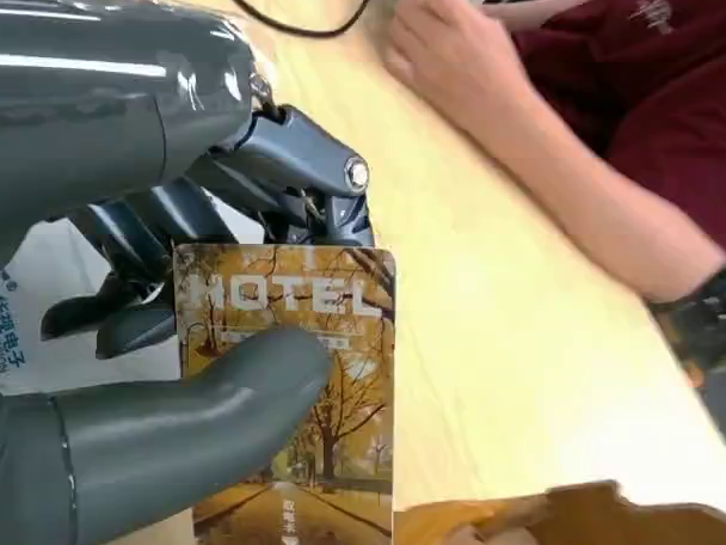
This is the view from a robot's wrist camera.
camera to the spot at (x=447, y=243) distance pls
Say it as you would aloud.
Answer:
Three hundred seventy-three millimetres.
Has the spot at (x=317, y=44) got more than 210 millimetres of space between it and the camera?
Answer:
Yes.
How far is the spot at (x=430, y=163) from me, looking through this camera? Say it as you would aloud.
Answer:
Four hundred three millimetres.
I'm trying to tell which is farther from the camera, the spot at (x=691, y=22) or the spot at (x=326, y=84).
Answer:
The spot at (x=691, y=22).
